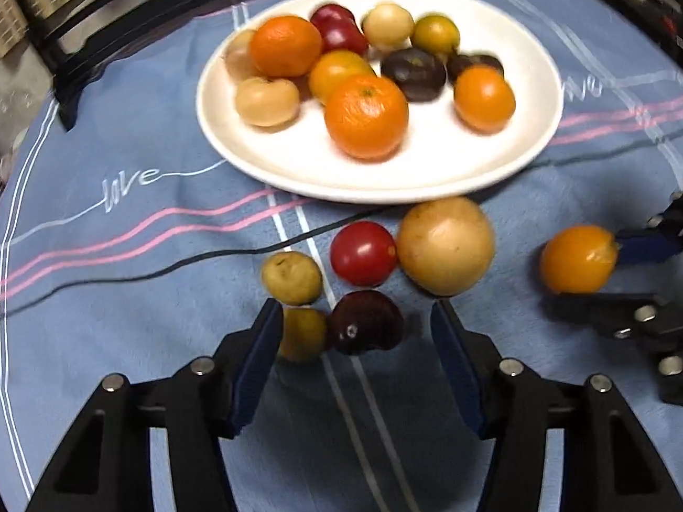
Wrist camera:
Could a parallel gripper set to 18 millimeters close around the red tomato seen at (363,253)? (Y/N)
N.

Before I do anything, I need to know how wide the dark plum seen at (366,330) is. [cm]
3.3 centimeters.

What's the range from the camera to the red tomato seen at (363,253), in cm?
14.0 centimeters.

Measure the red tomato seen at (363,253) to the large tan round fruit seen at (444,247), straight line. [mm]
35 millimeters.

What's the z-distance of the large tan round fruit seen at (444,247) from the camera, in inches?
5.1 inches.

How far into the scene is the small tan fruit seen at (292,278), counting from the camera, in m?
0.140 meters.

